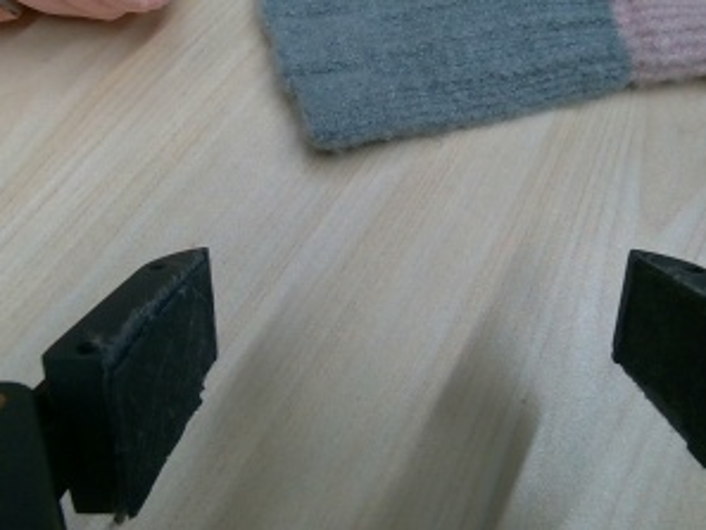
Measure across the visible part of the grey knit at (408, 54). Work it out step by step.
Real size: about 10.2 cm
Endpoints: (276, 54), (626, 54)
Size in the image = 626 - 276 = 350 px
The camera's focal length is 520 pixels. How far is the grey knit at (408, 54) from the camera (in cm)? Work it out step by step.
Depth = focal length * real size / size in the image = 520 * 10.2 / 350 = 15.2 cm
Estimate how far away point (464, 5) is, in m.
0.15
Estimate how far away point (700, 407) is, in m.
0.07
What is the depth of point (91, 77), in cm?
14.4
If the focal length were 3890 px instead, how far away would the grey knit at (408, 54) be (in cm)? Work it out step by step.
Depth = focal length * real size / size in the image = 3890 * 10.2 / 350 = 113.4 cm
